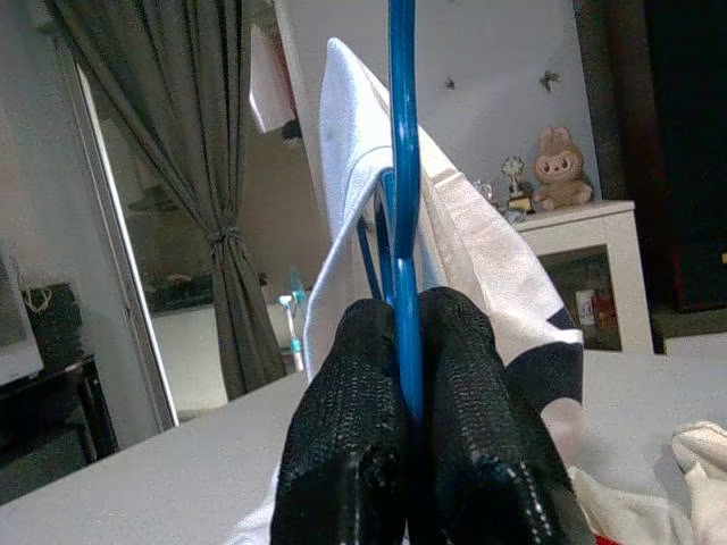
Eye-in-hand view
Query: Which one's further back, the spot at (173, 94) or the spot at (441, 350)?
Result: spot at (173, 94)
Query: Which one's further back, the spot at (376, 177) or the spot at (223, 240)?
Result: spot at (223, 240)
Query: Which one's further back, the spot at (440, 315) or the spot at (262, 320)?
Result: spot at (262, 320)
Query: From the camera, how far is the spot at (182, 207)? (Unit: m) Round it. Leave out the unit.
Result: 1.5
